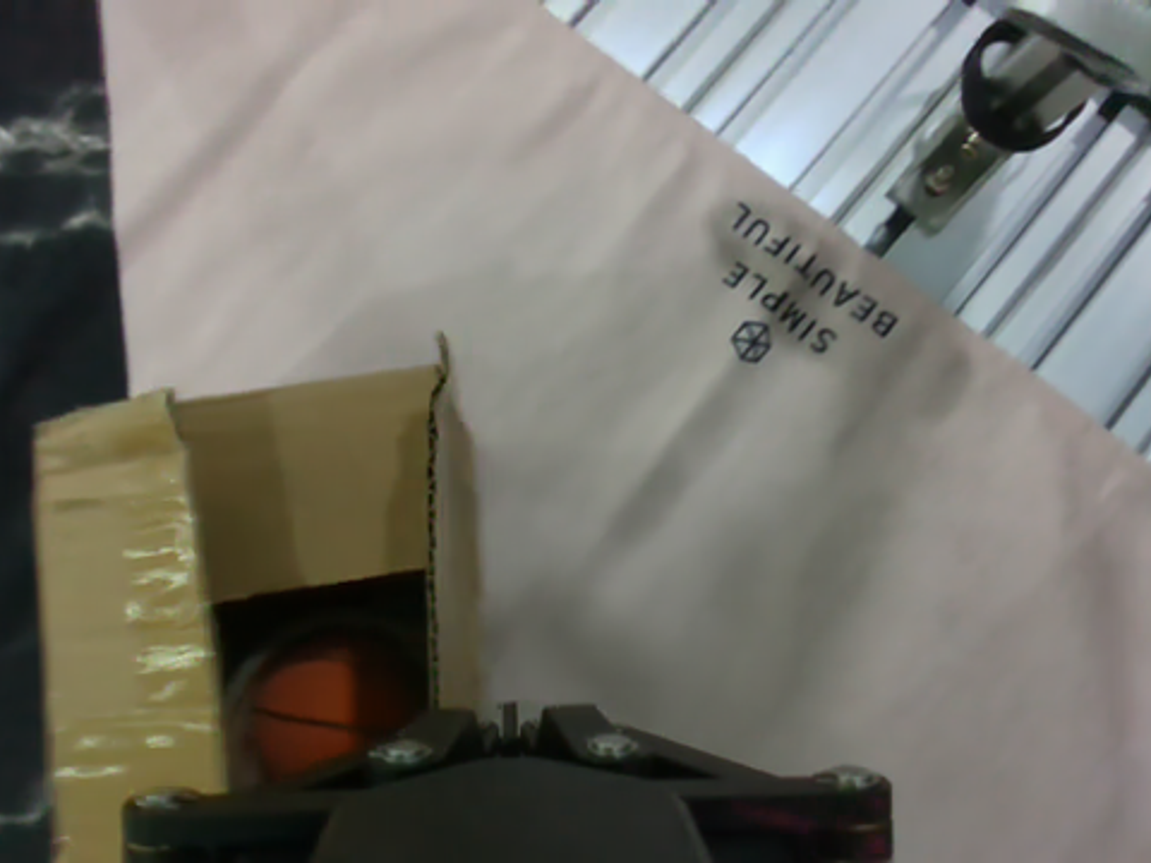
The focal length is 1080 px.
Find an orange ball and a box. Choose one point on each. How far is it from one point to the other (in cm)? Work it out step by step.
Orange ball: at (336, 691), depth ≈ 37.0 cm
Box: at (288, 495), depth ≈ 30.3 cm
Gap across the image ≈ 7.2 cm
Depth gap = 37.0 - 30.3 = 6.7 cm
Total distance = sqrt(gap across the image^2 + depth gap^2) = sqrt(7.2^2 + 6.7^2) = 9.8 cm
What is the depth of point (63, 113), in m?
0.453
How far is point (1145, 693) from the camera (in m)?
0.441
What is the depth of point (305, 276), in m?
0.448
